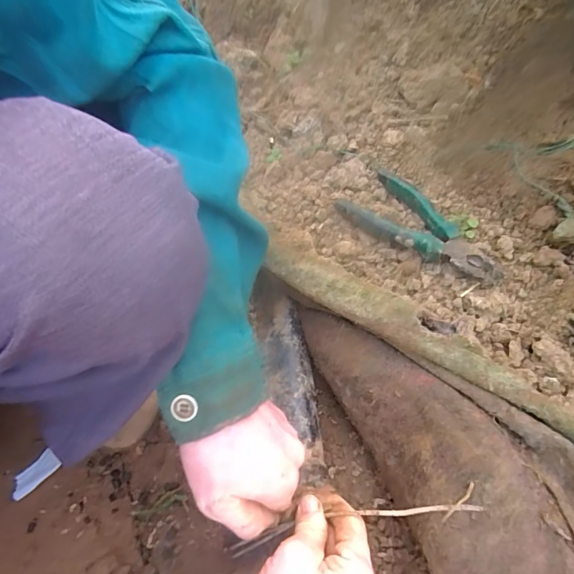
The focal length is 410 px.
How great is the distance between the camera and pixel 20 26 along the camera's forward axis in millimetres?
197

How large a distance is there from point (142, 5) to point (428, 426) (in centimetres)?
34.9

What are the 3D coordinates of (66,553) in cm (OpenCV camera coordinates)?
(-21.4, 25.9, 40.0)

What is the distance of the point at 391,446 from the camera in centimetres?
36.2

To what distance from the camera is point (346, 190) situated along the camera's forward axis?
0.541 metres

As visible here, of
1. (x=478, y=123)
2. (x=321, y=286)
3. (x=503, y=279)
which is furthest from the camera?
(x=478, y=123)

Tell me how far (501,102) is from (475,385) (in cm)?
42.6

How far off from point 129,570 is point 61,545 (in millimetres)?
74

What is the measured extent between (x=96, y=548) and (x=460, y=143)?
0.607 m

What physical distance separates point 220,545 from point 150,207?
355 mm

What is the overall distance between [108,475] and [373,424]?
0.910 feet

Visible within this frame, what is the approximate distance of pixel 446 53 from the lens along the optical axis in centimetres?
63.4

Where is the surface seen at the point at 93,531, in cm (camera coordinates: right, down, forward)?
(-19.1, 24.3, 40.8)

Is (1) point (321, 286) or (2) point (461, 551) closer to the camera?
(2) point (461, 551)

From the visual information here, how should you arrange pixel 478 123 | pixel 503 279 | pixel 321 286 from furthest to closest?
pixel 478 123, pixel 503 279, pixel 321 286

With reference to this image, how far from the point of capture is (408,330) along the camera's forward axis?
0.335 metres

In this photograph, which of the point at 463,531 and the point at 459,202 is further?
the point at 459,202

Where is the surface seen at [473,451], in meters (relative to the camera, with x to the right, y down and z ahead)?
(0.135, 0.119, 0.298)

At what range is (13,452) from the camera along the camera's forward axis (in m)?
0.451

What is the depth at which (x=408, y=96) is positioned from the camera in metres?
0.575

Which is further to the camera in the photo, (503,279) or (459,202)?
(459,202)

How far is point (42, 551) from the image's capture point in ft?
1.316

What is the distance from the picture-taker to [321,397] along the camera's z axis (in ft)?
1.533
